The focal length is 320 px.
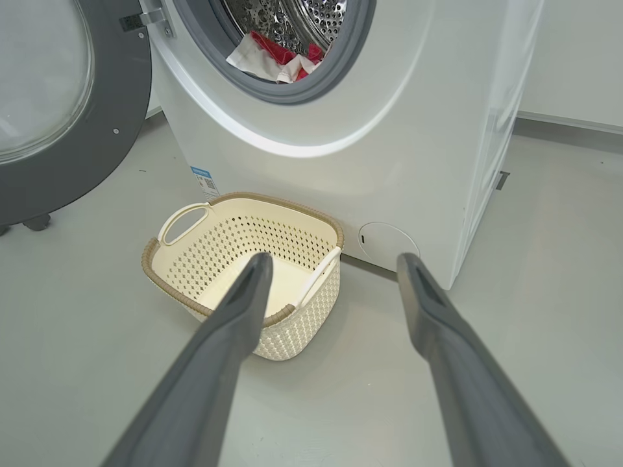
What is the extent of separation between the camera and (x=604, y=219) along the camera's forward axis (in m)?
0.641

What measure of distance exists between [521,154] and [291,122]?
0.708m

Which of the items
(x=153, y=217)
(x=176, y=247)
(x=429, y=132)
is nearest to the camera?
(x=429, y=132)

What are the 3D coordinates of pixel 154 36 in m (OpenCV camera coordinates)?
(-0.250, -0.315, 0.539)

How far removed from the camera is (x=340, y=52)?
39.2 centimetres

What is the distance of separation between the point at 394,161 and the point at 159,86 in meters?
0.456

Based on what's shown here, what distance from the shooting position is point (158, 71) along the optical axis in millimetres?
585

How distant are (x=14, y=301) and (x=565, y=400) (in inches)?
40.65

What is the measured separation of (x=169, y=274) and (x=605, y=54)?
1002mm

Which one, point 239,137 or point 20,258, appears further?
point 20,258

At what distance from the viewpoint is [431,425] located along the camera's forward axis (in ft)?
1.294

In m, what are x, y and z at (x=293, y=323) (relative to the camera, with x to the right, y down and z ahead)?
(-0.024, 0.119, 0.417)

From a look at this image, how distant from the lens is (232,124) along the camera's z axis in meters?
0.571

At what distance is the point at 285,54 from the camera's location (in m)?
0.538

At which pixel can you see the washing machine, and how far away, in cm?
(361, 150), 44.3 cm

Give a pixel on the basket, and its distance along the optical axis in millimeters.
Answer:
(150, 260), 487 millimeters

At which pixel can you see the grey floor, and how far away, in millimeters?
[588, 292], 515 millimeters

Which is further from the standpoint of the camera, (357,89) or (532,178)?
(532,178)

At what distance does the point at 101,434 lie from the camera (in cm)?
44.2

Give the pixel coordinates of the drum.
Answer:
(308, 17)

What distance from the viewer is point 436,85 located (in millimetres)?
343
